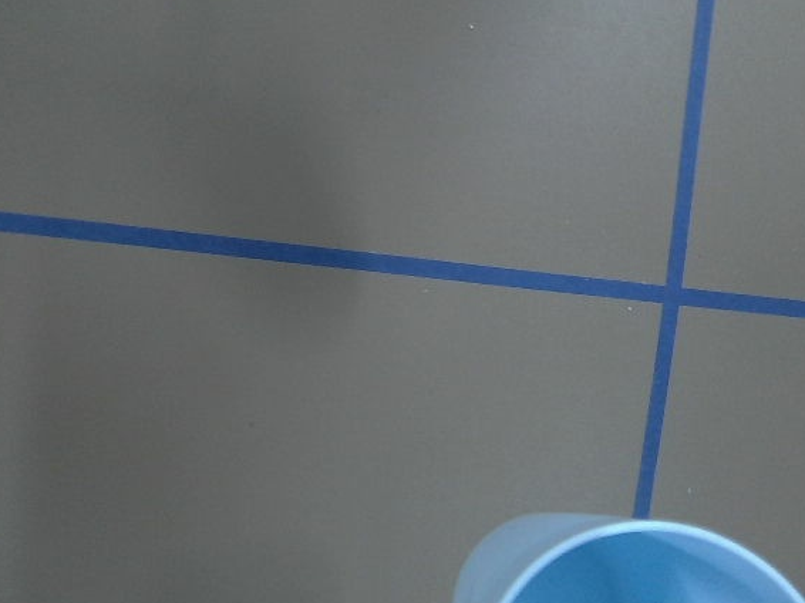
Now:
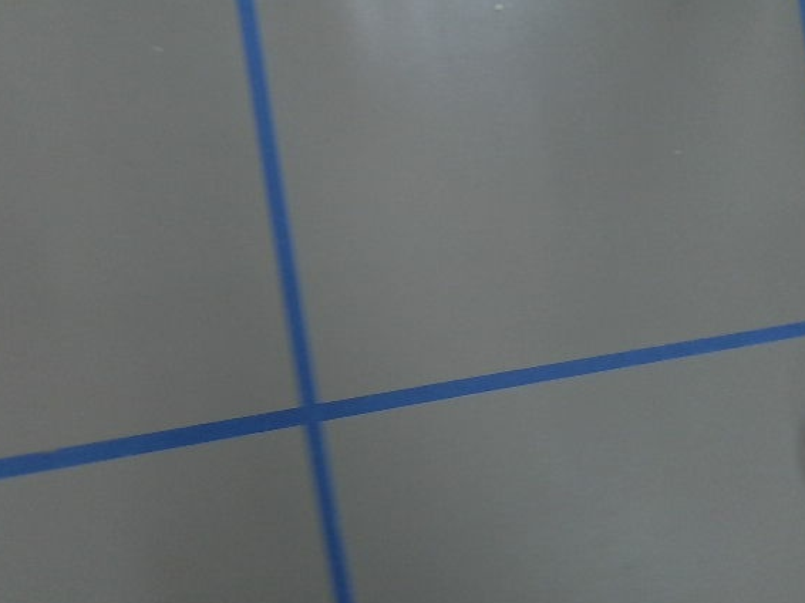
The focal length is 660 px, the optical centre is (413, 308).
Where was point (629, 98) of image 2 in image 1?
out of view
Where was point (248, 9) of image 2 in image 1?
out of view
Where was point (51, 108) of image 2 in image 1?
out of view
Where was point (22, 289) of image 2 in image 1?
out of view
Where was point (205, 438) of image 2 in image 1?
out of view
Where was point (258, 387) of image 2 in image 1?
out of view
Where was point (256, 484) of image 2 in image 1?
out of view
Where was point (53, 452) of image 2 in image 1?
out of view
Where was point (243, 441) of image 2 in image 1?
out of view
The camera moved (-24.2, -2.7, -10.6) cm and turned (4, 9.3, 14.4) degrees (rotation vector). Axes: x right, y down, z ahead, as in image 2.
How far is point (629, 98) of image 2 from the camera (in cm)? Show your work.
Match in image 1: out of view, so can't triangulate
Depth by eye ≈ 43.7 cm
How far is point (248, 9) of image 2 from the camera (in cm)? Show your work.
Match in image 1: out of view, so can't triangulate
Depth by eye ≈ 37.2 cm
